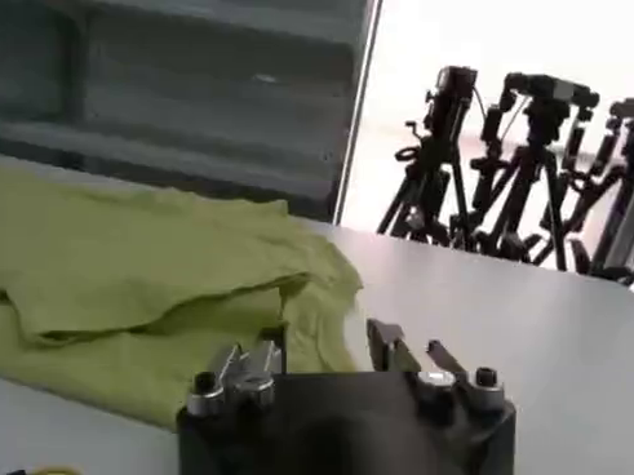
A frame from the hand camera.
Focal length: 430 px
In this image, the depth of the shirt near (97, 260) is roughly 32.6 cm.
The distance from the camera to the spot at pixel (212, 112) minus the distance to the spot at pixel (509, 311) comes out to 101.7 cm.
The vector from the shirt near (97, 260) to the spot at pixel (301, 63) has a length of 113.4 cm.
